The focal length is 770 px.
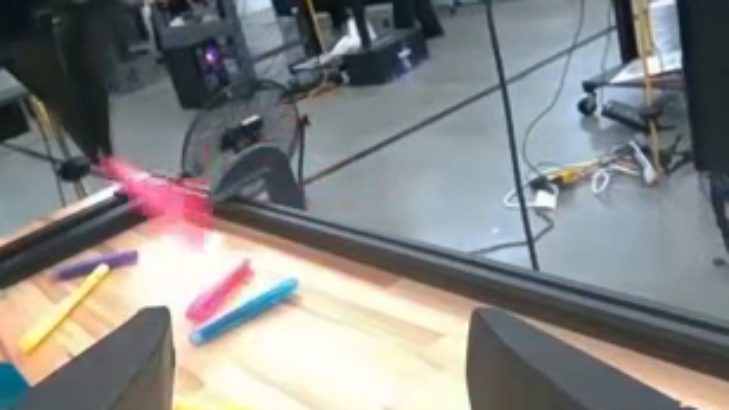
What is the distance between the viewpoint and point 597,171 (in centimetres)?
258.0

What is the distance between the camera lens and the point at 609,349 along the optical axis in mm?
418

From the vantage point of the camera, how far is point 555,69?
12.286ft

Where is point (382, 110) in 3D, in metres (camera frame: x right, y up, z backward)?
(0.073, 0.485, -3.994)

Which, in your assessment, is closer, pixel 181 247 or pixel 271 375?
pixel 271 375

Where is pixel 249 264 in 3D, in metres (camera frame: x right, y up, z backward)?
(-0.095, -0.048, -0.616)

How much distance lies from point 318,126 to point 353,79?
830mm

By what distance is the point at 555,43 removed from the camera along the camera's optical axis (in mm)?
4030

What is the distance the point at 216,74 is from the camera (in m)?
4.79

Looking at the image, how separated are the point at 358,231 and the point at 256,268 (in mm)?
87

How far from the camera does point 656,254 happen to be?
2.02 meters

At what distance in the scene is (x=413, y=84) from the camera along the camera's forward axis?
4.33 meters

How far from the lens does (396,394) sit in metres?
0.42

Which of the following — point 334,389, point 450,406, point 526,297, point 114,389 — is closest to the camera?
point 114,389

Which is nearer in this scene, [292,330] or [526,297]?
[526,297]

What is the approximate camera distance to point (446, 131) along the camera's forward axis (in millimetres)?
3464

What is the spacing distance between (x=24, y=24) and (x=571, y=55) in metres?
3.71

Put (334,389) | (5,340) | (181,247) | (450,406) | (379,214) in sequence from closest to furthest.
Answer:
(450,406) < (334,389) < (5,340) < (181,247) < (379,214)

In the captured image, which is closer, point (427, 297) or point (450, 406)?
point (450, 406)

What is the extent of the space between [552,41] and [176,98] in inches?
95.13

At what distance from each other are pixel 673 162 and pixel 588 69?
1193 mm

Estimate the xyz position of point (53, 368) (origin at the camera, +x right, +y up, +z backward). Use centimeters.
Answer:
(-22.8, -12.0, -53.3)

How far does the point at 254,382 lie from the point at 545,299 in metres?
0.18
